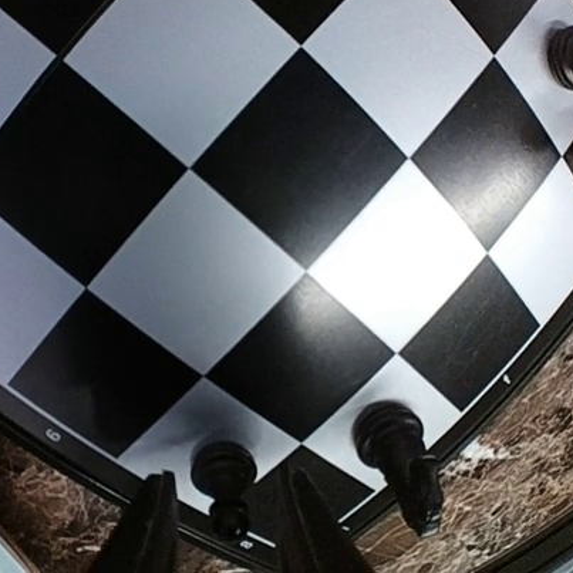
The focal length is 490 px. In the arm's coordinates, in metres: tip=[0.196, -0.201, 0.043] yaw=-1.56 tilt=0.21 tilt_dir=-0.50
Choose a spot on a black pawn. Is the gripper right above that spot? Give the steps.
Black pawn: at (222, 474)
Going straight down, the gripper lands at: (221, 459)
Error right in the image ~ 0.000 m
Error up in the image ~ -0.003 m
Image right, in the arm's axes = (cos(yaw), sin(yaw)) = (cos(-1.56), sin(-1.56)) = (0.011, -1.000)
Image up, in the arm's axes = (-sin(yaw), cos(yaw)) = (1.000, 0.011)
Move = error right * image right + error up * image up = 0.000 * (0.011, -1.000) + (-0.003) * (1.000, 0.011) = (-0.003, 0.000) m
Goal = tip + move = (0.196, -0.201) + (-0.003, 0.000) = (0.193, -0.201) m
Length of the move = sqrt((-0.003)**2 + 0.000**2) = 0.003 m
Lined up (within 0.02 m)? 0.003 < 0.02, so yes
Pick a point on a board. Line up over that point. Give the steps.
Board: at (191, 168)
Going straight down, the gripper lands at: (221, 459)
Error right in the image ~ -0.004 m
Error up in the image ~ 0.065 m
Image right, in the arm's axes = (cos(yaw), sin(yaw)) = (cos(-1.56), sin(-1.56)) = (0.011, -1.000)
Image up, in the arm's axes = (-sin(yaw), cos(yaw)) = (1.000, 0.011)
Move = error right * image right + error up * image up = -0.004 * (0.011, -1.000) + 0.065 * (1.000, 0.011) = (0.065, 0.005) m
Goal = tip + move = (0.196, -0.201) + (0.065, 0.005) = (0.261, -0.196) m
Length of the move = sqrt(0.065**2 + 0.005**2) = 0.065 m
Lined up already (within 0.02 m)? 0.065 >= 0.02, so no
